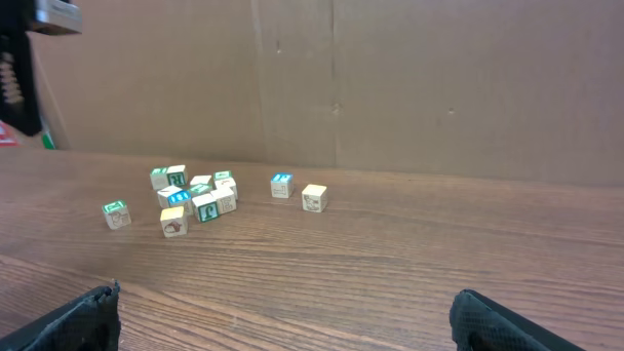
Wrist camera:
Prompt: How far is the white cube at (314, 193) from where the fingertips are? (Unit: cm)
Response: About 39.9 cm.

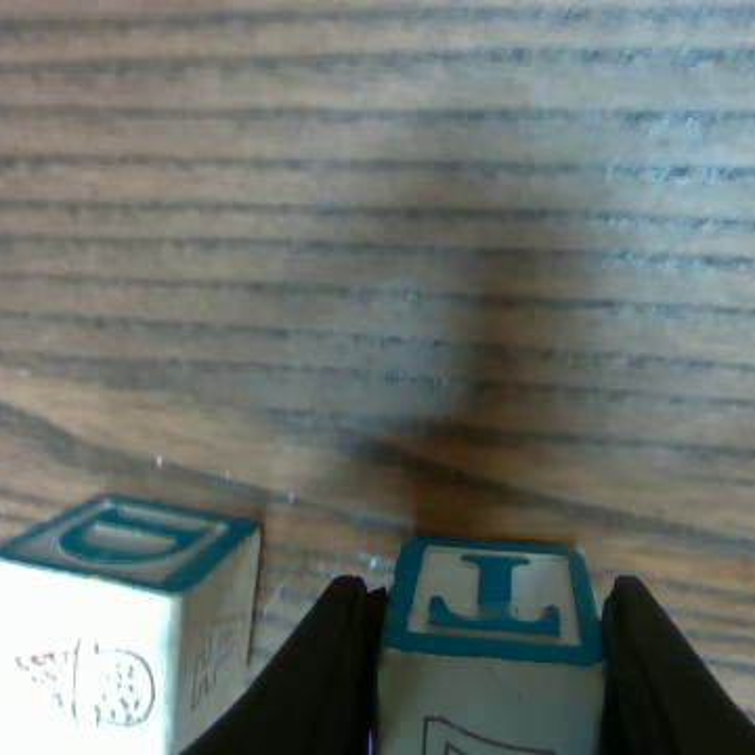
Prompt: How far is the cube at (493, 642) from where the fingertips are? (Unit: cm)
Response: About 1.7 cm.

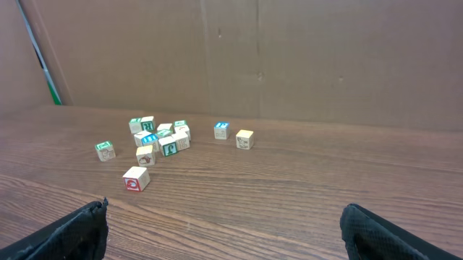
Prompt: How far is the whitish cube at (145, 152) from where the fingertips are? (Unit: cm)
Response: About 40.1 cm.

